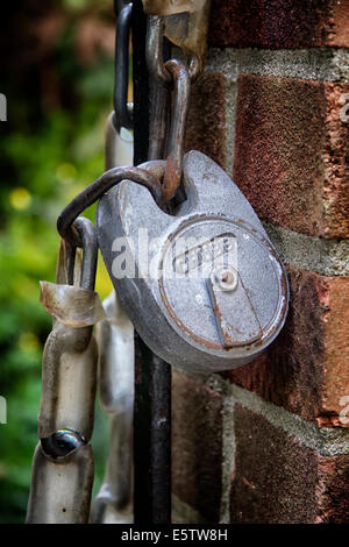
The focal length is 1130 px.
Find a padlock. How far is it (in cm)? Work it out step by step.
Location: (194, 269)
Opposite edges: (129, 180), (250, 360)
Apparent span = √((250 − 129)² + (360 − 180)²) = 217 px
Real span ≈ 9.9 cm
Distance from the camera = focal length × real span ÷ apparent span = 1130 × 9.9 ÷ 217 = 51.6 cm
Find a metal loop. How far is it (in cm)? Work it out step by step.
Location: (176, 127)
Opposite edges: (169, 200), (180, 63)
Apparent span = √((180 − 169)² + (200 − 63)²) = 137 px
Real span ≈ 6.4 cm
Distance from the camera = focal length × real span ÷ apparent span = 1130 × 6.4 ÷ 137 = 52.8 cm
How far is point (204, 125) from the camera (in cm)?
61.6
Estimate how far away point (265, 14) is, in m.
0.555
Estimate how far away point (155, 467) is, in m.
0.596
